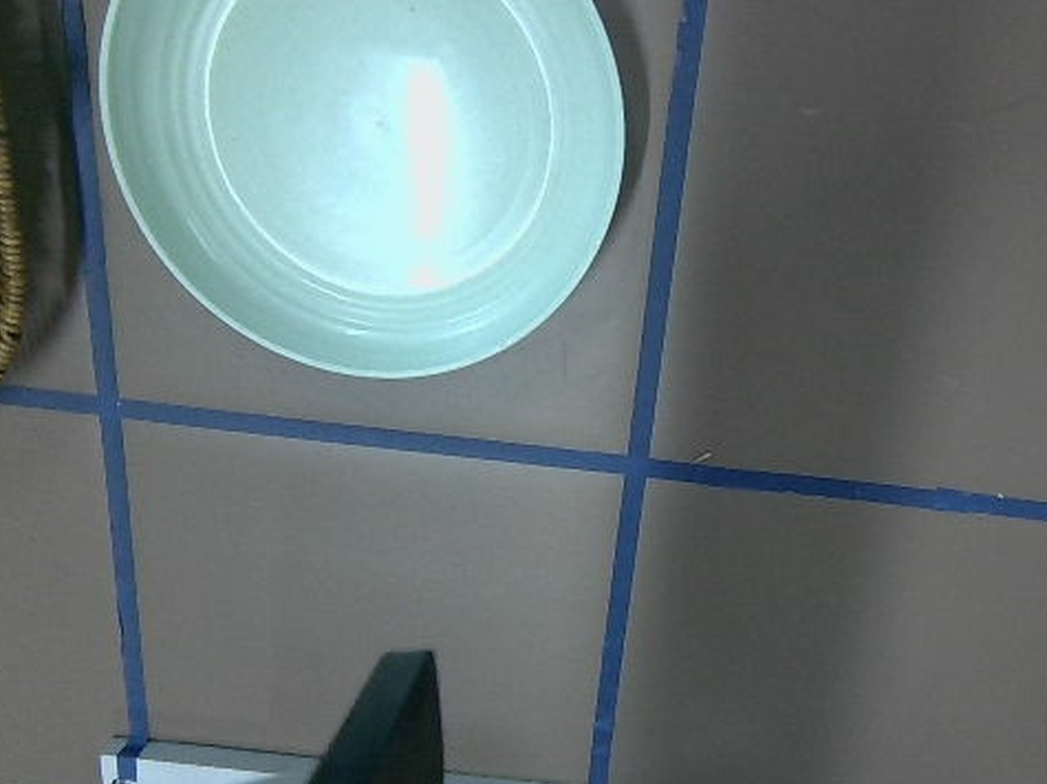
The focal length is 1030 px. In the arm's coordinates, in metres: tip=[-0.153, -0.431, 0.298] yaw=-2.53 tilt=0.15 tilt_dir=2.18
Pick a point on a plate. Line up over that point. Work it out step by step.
Plate: at (362, 115)
Spot straight below the gripper: (714, 272)
Offset right in the picture ≈ -0.137 m
Offset up in the picture ≈ 0.067 m
Picture right, in the arm's axes = (cos(yaw), sin(yaw)) = (cos(-2.53), sin(-2.53)) = (-0.819, -0.574)
Picture up, in the arm's axes = (-sin(yaw), cos(yaw)) = (0.574, -0.819)
Move = offset right × picture right + offset up × picture up = -0.137 × (-0.819, -0.574) + 0.067 × (0.574, -0.819) = (0.151, 0.024) m
Goal = tip + move = (-0.153, -0.431) + (0.151, 0.024) = (-0.002, -0.407) m
Length of the move = √(0.151² + 0.024²) = 0.153 m
Lined up already (within 0.02 m)? 0.153 ≥ 0.02, so no
